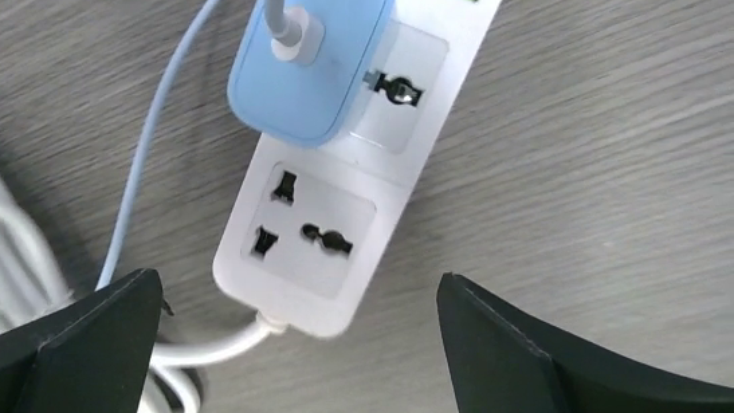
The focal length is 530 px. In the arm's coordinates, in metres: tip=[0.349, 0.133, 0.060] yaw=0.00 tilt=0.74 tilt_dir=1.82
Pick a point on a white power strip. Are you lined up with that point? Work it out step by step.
White power strip: pixel (314, 216)
Going straight down, the gripper lands at: (308, 273)
Error right in the image ≈ 0.002 m
Error up in the image ≈ 0.018 m
Image right, in the arm's axes = (cos(yaw), sin(yaw)) = (cos(0.00), sin(0.00)) = (1.000, 0.000)
Image up, in the arm's axes = (-sin(yaw), cos(yaw)) = (0.000, 1.000)
Move = error right * image right + error up * image up = 0.002 * (1.000, 0.000) + 0.018 * (0.000, 1.000) = (0.002, 0.018) m
Goal = tip + move = (0.349, 0.133) + (0.002, 0.018) = (0.351, 0.151) m
Distance to move = sqrt(0.002^2 + 0.018^2) = 0.018 m
Lined up (within 0.02 m)? 0.018 < 0.02, so yes
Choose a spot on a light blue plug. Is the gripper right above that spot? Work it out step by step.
Light blue plug: pixel (294, 102)
Going straight down, the gripper lands at: (308, 273)
Error right in the image ≈ 0.006 m (as if seen from straight overhead; perspective puts the point's pixel left of the landing spot)
Error up in the image ≈ 0.049 m
Image right, in the arm's axes = (cos(yaw), sin(yaw)) = (cos(0.00), sin(0.00)) = (1.000, 0.000)
Image up, in the arm's axes = (-sin(yaw), cos(yaw)) = (0.000, 1.000)
Move = error right * image right + error up * image up = 0.006 * (1.000, 0.000) + 0.049 * (0.000, 1.000) = (0.006, 0.049) m
Goal = tip + move = (0.349, 0.133) + (0.006, 0.049) = (0.355, 0.182) m
Distance to move = sqrt(0.006^2 + 0.049^2) = 0.049 m
Lined up (within 0.02 m)? 0.049 >= 0.02, so no
